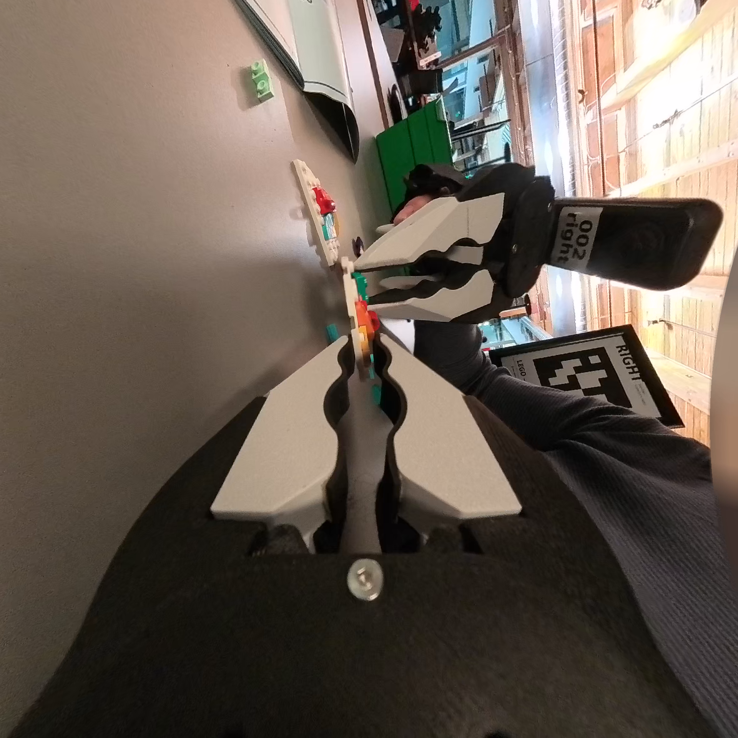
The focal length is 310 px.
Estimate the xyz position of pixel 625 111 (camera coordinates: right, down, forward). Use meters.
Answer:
(3.627, -3.649, 4.383)

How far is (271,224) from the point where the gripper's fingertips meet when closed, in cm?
7.5

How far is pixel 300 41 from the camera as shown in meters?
0.218

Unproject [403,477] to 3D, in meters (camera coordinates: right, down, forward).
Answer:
(0.008, 0.025, 0.071)

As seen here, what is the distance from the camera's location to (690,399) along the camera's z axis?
3.643 m

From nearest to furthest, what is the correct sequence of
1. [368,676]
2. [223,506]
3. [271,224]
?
[368,676] → [223,506] → [271,224]

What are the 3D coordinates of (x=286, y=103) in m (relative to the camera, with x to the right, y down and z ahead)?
(-0.052, -0.166, 0.194)

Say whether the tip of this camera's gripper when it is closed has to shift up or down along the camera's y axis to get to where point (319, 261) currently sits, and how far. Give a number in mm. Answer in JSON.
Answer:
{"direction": "up", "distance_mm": 55}

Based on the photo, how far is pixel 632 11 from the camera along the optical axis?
3918 mm

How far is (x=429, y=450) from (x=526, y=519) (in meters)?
0.025

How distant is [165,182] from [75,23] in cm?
3.7

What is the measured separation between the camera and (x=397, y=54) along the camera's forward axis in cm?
328.4

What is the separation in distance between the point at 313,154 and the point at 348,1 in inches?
17.46

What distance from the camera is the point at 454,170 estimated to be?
18.2cm

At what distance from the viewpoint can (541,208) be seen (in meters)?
0.200

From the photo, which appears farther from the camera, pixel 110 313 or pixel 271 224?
pixel 271 224

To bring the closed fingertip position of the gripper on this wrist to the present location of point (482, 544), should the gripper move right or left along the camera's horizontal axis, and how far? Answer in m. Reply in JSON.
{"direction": "right", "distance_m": 0.021}

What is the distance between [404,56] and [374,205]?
466.1 centimetres

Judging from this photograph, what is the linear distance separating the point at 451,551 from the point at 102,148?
0.128 meters

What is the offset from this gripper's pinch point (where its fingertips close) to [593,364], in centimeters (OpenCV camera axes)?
(51.0, 0.4, 55.2)

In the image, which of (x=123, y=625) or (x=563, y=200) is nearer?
(x=123, y=625)

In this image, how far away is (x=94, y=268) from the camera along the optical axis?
7.5 centimetres

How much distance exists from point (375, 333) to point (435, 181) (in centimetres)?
11.0

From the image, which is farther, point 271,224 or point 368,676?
point 271,224

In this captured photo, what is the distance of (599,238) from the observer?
189 millimetres

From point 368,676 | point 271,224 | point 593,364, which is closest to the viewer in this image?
point 368,676

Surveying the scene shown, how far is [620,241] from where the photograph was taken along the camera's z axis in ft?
0.587
